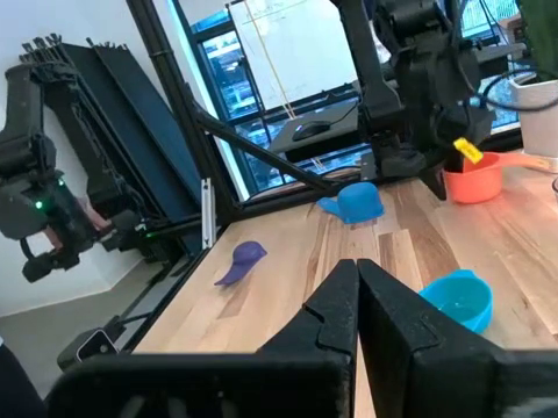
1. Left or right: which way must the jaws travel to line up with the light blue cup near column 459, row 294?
Right.
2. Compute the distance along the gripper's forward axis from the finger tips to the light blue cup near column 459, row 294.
About 20.1 centimeters.
